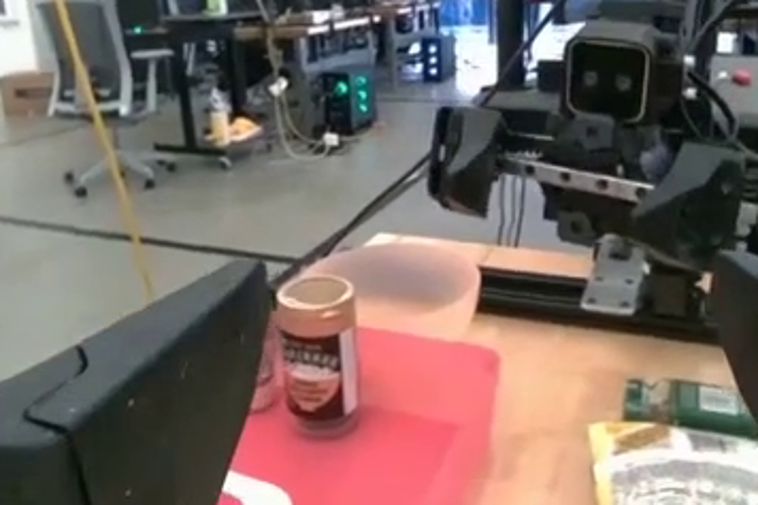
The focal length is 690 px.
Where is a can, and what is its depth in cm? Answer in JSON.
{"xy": [318, 318], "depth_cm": 50.2}
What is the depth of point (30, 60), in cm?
609.9
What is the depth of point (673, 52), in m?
0.361
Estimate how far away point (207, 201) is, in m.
3.749
